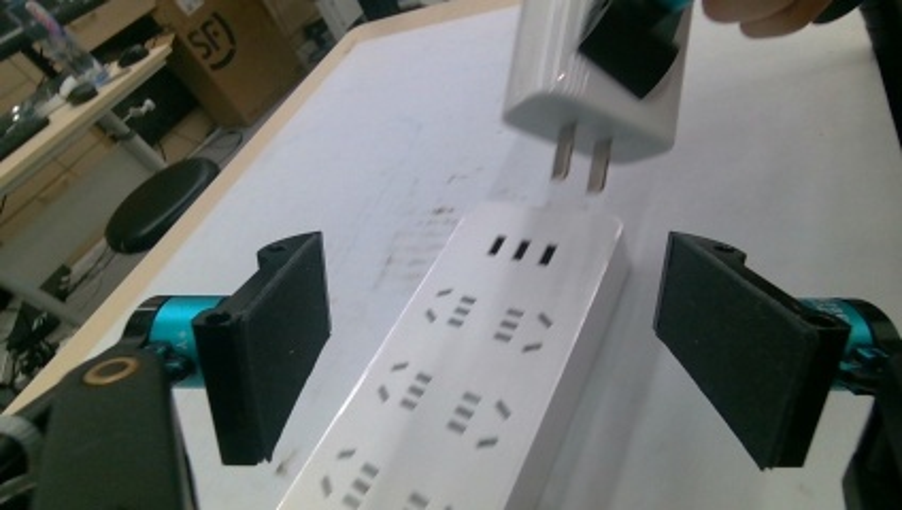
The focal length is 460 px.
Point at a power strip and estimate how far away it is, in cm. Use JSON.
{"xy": [445, 432], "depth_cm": 18.2}
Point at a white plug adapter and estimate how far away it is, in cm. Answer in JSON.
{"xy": [564, 94], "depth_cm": 11.6}
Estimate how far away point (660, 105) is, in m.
0.125
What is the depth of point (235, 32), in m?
2.349
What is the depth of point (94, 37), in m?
2.049
